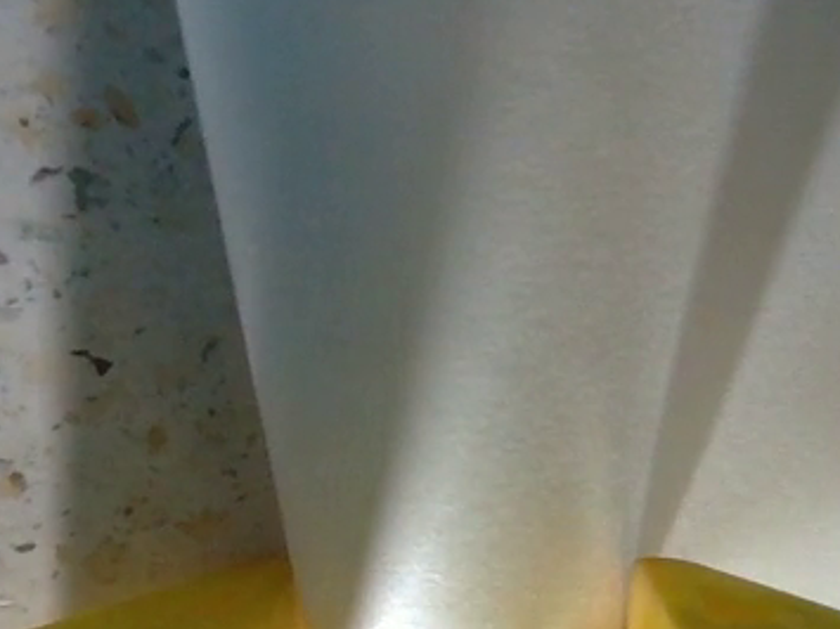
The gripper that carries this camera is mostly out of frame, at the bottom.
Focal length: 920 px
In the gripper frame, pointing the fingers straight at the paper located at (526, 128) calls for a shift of 0.5 centimetres to the right and 4.4 centimetres up.
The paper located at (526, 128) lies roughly 4.8 centimetres from the fingertips.
